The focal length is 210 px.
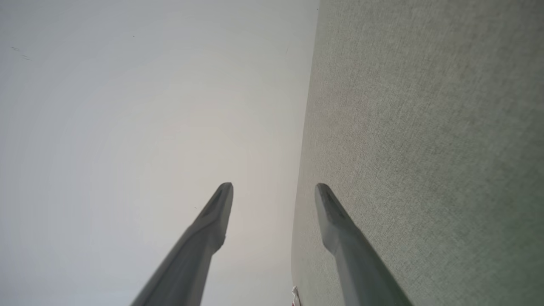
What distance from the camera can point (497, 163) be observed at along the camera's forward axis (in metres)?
0.09

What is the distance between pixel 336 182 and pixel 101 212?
2.371ft

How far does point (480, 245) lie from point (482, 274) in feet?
0.05

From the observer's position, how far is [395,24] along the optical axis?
0.442 ft

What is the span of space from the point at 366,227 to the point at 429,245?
0.07 m

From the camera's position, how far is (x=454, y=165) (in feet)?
0.35

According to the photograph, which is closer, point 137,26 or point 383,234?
point 383,234

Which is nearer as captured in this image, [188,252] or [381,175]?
[188,252]

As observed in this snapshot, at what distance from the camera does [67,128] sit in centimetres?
49.7

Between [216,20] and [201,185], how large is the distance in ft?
1.43

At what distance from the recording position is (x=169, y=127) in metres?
0.53

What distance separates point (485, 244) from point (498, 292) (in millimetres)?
23

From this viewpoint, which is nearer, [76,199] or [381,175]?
[381,175]

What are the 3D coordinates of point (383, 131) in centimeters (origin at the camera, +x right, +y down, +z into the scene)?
(8.5, -1.5, 15.8)

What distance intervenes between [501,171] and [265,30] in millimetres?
458

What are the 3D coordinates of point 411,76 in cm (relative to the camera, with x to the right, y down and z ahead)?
(8.7, -4.7, 12.7)

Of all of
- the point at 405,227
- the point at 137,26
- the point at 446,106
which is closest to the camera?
the point at 446,106

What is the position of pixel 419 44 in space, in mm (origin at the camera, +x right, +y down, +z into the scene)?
(86, -63, 119)

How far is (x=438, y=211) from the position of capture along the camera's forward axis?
120 millimetres

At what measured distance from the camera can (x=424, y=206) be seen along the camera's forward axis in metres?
0.13

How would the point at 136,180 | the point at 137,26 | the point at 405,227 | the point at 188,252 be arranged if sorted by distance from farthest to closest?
the point at 136,180 > the point at 137,26 > the point at 405,227 > the point at 188,252

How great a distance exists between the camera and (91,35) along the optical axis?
1.342ft

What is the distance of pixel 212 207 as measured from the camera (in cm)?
8.7
